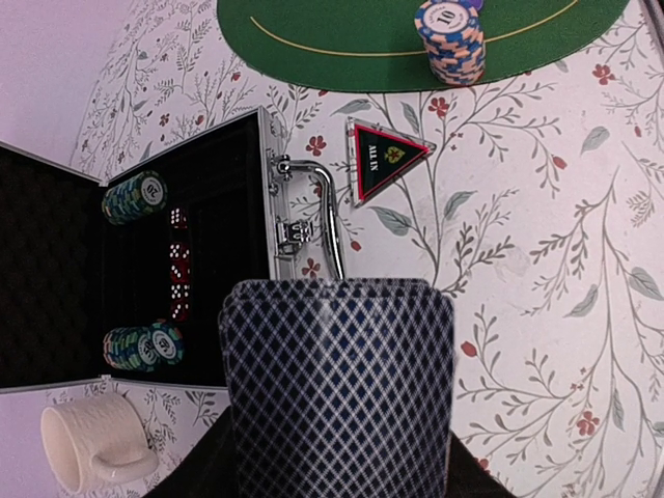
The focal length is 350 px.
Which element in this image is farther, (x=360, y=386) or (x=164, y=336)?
(x=164, y=336)

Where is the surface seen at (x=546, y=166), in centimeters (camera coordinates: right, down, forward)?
(13.9, -5.0, 19.4)

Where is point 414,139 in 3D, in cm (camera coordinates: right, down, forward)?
(5.7, -7.1, 22.7)

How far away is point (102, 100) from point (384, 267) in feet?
1.58

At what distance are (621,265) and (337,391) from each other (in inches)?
8.12

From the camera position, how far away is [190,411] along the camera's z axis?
273mm

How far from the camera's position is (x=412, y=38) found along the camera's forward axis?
24.1cm

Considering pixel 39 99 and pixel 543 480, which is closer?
pixel 543 480

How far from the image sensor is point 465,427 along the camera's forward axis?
0.624 ft

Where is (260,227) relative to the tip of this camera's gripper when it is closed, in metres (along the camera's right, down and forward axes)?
(-0.045, -0.063, 0.134)

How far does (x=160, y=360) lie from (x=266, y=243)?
0.516 feet

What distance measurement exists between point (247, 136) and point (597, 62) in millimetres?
270

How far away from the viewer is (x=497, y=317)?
19.5 cm

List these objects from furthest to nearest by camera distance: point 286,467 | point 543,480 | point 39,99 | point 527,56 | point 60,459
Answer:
point 39,99
point 60,459
point 527,56
point 543,480
point 286,467

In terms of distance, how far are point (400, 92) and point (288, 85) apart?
0.10 m

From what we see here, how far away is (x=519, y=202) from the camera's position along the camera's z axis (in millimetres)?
199

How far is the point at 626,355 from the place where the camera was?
0.513 ft

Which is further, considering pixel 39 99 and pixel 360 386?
pixel 39 99

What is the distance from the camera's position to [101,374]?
27.4 cm

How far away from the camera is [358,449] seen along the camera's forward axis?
63 millimetres

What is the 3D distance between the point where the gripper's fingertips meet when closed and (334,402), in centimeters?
3.6

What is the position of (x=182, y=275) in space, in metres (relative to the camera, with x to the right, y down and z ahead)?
(-0.119, 0.025, 0.269)

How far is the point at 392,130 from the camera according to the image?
236mm

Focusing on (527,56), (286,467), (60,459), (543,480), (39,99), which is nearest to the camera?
(286,467)

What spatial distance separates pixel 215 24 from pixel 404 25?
0.754ft

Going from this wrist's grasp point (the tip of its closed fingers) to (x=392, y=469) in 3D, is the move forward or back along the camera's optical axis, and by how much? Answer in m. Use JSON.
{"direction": "back", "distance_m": 0.033}

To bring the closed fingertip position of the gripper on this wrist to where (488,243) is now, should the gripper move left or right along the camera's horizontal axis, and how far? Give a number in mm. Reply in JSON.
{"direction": "right", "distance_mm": 98}
